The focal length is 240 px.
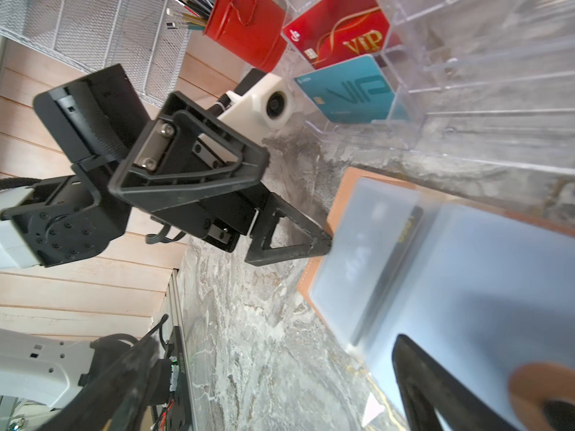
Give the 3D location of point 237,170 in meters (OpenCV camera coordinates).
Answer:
(-0.024, -0.020, 0.113)

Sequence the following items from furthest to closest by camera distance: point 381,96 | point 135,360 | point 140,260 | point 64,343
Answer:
point 140,260
point 64,343
point 381,96
point 135,360

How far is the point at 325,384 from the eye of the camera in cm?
16.9

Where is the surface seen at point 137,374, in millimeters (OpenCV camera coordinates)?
(-51, 50, 79)

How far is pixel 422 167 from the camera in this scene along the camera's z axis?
0.150m

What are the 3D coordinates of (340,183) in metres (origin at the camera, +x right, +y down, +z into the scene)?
(0.044, -0.025, 0.206)

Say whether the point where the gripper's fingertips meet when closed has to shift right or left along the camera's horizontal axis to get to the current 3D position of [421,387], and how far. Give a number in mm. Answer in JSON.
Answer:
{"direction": "right", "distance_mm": 47}

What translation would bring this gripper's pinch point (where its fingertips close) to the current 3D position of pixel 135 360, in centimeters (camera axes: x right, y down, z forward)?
(-4.7, -0.4, -1.7)

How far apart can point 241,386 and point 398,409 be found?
17.9 centimetres

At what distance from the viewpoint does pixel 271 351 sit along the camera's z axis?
22.6 cm

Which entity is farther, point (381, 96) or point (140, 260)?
point (140, 260)

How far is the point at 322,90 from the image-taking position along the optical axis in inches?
7.46

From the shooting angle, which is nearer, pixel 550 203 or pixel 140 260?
pixel 550 203

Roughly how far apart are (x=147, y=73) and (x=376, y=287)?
537mm

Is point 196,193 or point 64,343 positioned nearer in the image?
point 196,193

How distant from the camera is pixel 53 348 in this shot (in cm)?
29.5

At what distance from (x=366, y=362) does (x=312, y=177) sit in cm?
15.2

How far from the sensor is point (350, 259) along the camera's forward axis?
16.9 centimetres

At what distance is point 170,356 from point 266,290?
0.315 meters

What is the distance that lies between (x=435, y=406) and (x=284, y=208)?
0.515 feet

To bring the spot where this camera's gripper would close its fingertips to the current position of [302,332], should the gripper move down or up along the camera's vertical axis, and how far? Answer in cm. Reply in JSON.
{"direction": "down", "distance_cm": 4.0}

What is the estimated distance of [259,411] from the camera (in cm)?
22.0

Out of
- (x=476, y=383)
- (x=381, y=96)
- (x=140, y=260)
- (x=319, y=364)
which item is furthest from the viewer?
(x=140, y=260)

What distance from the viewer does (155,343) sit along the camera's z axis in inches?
3.64

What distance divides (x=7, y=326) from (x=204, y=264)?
51.1 cm

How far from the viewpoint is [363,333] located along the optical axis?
0.151 meters

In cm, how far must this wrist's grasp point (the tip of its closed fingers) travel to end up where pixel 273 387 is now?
14.8
